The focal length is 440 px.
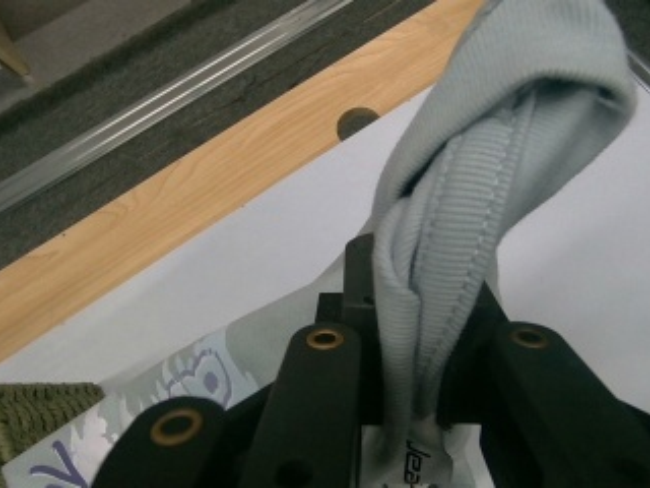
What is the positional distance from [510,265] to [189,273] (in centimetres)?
29.5

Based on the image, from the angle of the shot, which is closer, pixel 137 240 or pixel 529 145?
pixel 529 145

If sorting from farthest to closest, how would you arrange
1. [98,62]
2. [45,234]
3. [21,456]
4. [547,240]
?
[98,62] → [45,234] → [547,240] → [21,456]

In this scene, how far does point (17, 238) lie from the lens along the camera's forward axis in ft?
3.773

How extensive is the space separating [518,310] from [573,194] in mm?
124

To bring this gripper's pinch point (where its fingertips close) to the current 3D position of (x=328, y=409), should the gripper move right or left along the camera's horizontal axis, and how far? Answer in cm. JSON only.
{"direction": "left", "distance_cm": 1.7}

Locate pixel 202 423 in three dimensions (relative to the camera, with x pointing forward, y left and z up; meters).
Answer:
(0.061, 0.017, -0.025)

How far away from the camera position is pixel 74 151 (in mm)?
1197

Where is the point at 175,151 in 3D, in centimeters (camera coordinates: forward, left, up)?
(117.2, 38.6, 24.0)

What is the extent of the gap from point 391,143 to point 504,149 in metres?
0.379

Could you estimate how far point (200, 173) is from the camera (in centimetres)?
47.2

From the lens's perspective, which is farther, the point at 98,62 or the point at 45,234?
the point at 98,62

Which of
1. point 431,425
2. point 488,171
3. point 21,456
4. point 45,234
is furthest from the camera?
point 45,234

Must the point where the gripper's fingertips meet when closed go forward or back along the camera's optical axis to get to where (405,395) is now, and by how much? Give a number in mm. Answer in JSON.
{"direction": "back", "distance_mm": 31}

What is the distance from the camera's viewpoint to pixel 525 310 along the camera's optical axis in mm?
374

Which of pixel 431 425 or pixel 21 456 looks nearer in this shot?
pixel 431 425

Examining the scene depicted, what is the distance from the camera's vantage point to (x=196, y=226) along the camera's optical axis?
17.95 inches

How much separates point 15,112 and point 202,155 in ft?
3.534

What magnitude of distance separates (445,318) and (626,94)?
4.5 centimetres

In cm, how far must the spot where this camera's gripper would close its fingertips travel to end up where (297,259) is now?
30.3

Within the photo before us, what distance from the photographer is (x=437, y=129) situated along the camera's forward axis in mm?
70

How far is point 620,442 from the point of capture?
1.97 inches

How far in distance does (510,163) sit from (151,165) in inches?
47.88

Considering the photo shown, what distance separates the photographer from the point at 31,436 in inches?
11.82

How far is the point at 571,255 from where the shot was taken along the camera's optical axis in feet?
1.251

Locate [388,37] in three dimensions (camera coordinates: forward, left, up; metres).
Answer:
(0.493, -0.073, 0.233)

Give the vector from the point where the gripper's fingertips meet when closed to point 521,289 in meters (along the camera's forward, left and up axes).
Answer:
(0.266, -0.156, -0.033)
